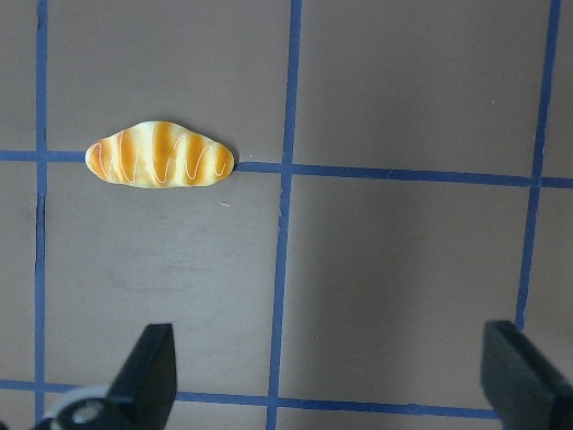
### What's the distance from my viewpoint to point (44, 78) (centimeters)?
Approx. 46.8 cm.

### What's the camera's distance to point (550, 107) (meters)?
Approx. 0.458 m.

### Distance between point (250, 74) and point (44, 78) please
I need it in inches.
Approx. 7.5 in.

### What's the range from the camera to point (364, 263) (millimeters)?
Approx. 482 mm.

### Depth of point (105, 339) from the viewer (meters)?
Approx. 0.500 m.

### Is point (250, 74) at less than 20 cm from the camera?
Nope.

